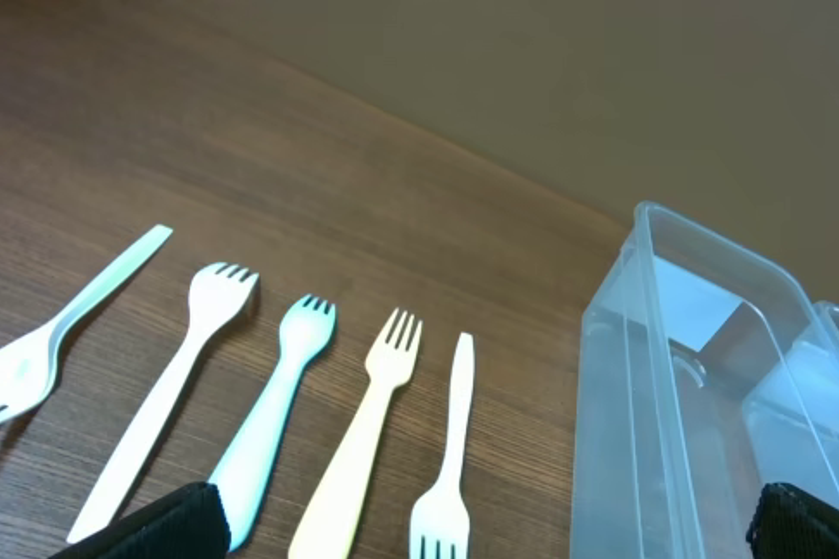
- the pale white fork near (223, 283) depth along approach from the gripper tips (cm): 19.3
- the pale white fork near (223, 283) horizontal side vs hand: left
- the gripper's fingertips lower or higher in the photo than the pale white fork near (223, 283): lower
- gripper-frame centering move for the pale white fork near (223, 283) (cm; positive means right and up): [-13.9, -4.1]
